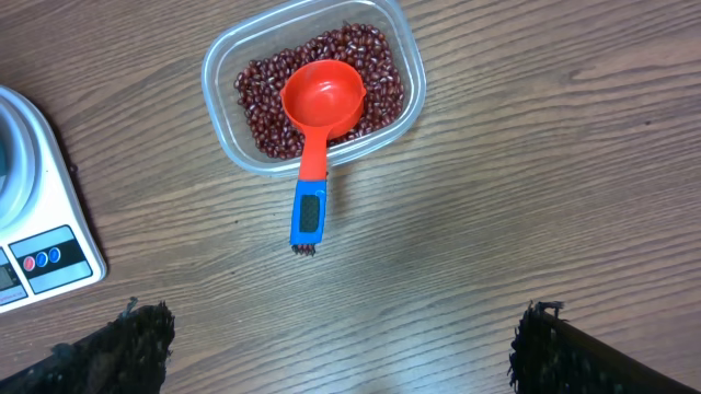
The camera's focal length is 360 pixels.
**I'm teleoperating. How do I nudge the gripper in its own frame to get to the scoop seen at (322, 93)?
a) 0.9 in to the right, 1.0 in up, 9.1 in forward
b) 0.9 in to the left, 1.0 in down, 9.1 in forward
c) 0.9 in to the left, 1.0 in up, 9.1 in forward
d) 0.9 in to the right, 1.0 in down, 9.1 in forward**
c)

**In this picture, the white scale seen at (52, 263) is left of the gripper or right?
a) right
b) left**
b)

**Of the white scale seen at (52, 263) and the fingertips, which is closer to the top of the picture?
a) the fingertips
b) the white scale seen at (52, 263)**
b)

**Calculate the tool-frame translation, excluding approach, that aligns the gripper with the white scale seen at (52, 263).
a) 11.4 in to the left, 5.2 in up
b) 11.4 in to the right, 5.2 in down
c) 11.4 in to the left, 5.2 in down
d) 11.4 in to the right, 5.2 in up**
c)

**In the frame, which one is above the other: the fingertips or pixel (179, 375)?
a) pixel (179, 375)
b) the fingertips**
b)

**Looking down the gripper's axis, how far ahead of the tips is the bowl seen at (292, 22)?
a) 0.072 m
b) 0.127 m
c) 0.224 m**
c)

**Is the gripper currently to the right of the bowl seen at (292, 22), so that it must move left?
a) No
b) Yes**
b)

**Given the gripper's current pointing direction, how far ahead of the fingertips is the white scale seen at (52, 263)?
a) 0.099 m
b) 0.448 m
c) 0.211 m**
c)

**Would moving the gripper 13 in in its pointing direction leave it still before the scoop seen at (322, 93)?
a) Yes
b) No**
b)

